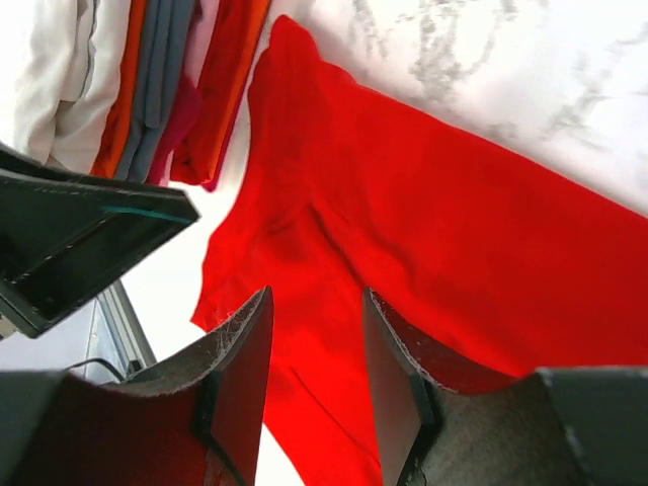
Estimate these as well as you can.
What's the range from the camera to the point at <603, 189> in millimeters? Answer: 145 mm
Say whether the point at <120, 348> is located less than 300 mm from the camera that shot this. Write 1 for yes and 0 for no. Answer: 0
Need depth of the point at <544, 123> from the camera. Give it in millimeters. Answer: 160 mm
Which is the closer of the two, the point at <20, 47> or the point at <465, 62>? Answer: the point at <465, 62>
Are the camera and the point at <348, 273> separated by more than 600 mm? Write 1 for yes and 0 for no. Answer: 0
